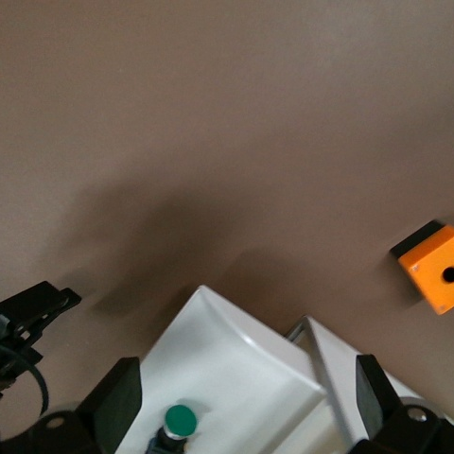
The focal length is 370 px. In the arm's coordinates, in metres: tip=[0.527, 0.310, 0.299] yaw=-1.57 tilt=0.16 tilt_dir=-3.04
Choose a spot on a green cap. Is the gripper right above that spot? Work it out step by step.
Green cap: at (181, 420)
Where the gripper would land: (257, 211)
Error right in the picture ~ -0.089 m
Error up in the picture ~ -0.215 m
Picture right, in the arm's axes = (cos(yaw), sin(yaw)) = (cos(-1.57), sin(-1.57)) = (0.001, -1.000)
Picture up, in the arm's axes = (-sin(yaw), cos(yaw)) = (1.000, 0.001)
Move = error right * picture right + error up * picture up = -0.089 * (0.001, -1.000) + (-0.215) * (1.000, 0.001) = (-0.215, 0.089) m
Goal = tip + move = (0.527, 0.310) + (-0.215, 0.089) = (0.312, 0.399) m
Distance to move = sqrt((-0.215)**2 + 0.089**2) = 0.233 m
Lined up (within 0.02 m)? 0.233 >= 0.02, so no
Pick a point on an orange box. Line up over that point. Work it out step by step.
Orange box: at (437, 255)
Where the gripper would land: (257, 211)
Error right in the picture ~ 0.204 m
Error up in the picture ~ -0.041 m
Picture right, in the arm's axes = (cos(yaw), sin(yaw)) = (cos(-1.57), sin(-1.57)) = (0.001, -1.000)
Picture up, in the arm's axes = (-sin(yaw), cos(yaw)) = (1.000, 0.001)
Move = error right * picture right + error up * picture up = 0.204 * (0.001, -1.000) + (-0.041) * (1.000, 0.001) = (-0.041, -0.204) m
Goal = tip + move = (0.527, 0.310) + (-0.041, -0.204) = (0.486, 0.106) m
Distance to move = sqrt((-0.041)**2 + (-0.204)**2) = 0.208 m
Already lined up (within 0.02 m)? 0.208 >= 0.02, so no
